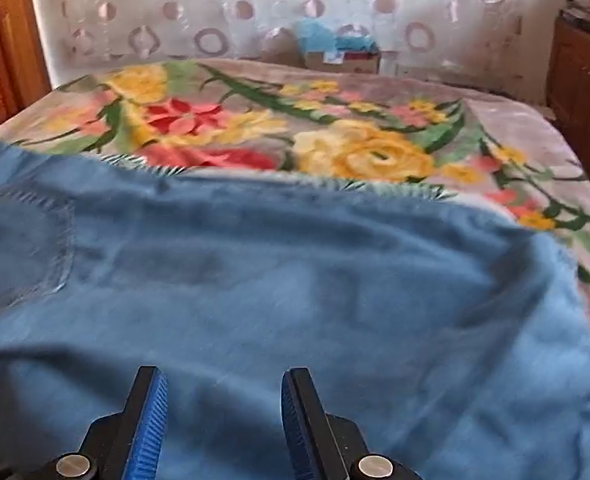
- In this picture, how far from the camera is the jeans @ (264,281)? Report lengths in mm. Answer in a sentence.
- In camera coordinates, the jeans @ (264,281) has a depth of 228 mm.
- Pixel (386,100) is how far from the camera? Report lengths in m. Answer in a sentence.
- From the viewpoint of this photo, pixel (386,100) is 1.178 m away.
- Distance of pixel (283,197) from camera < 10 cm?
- no
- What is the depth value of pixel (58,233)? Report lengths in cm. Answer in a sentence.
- The z-distance from the camera to pixel (58,233) is 24.0 cm.
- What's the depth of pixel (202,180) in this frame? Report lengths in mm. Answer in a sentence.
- Looking through the camera, pixel (202,180) is about 302 mm away.
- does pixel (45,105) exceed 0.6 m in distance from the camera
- yes
